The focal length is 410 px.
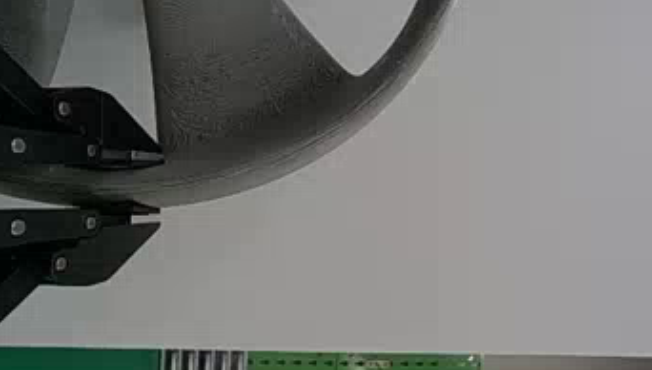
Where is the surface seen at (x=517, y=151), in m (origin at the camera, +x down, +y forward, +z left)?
(-0.030, 0.365, -0.170)

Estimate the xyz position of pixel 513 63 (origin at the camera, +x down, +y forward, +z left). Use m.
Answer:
(-0.106, 0.359, -0.164)

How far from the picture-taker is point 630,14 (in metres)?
0.370

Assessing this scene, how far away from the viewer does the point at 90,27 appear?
0.313 m

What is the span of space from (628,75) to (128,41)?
1.422 feet

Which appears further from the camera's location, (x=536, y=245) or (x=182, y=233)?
(x=536, y=245)

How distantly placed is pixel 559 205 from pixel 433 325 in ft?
0.521

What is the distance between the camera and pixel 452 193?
360mm

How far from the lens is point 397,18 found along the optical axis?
0.342m

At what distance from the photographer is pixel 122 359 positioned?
777mm

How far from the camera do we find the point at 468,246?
365mm

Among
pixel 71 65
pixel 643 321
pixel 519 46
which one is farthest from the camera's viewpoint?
pixel 643 321

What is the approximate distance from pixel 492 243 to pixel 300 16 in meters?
0.256

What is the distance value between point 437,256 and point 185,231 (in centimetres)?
21.5

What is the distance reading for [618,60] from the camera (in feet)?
1.219

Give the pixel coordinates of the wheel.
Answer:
(254, 170)

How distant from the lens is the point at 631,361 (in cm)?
151.7

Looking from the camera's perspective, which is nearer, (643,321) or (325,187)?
(325,187)
